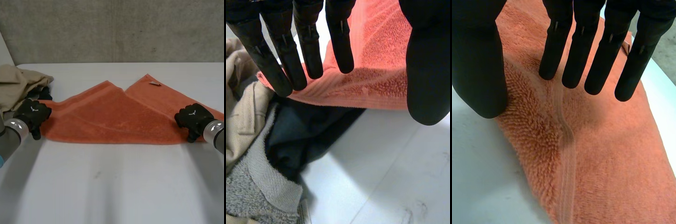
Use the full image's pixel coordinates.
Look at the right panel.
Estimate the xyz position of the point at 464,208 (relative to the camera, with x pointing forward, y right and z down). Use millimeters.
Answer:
(88, -49, 47)

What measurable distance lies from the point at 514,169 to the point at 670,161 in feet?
0.709

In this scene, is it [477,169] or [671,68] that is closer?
[477,169]

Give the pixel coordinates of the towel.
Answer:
(607, 163)

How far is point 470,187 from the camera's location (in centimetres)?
9.4

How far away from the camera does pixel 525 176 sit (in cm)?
11.4

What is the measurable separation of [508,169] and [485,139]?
2.3 cm

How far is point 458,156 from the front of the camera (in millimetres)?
98

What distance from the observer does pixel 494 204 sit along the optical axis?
0.315ft

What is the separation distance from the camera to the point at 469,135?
108 millimetres

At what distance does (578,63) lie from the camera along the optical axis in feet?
0.444

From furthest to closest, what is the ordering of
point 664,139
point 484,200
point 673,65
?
point 673,65, point 664,139, point 484,200

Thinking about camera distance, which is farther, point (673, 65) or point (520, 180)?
point (673, 65)

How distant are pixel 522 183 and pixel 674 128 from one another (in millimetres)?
311

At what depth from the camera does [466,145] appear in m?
0.104

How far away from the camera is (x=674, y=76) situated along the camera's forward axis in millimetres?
536

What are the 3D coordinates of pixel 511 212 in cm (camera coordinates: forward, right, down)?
(9.9, -2.9, 5.5)

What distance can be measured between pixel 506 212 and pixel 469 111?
6.5cm
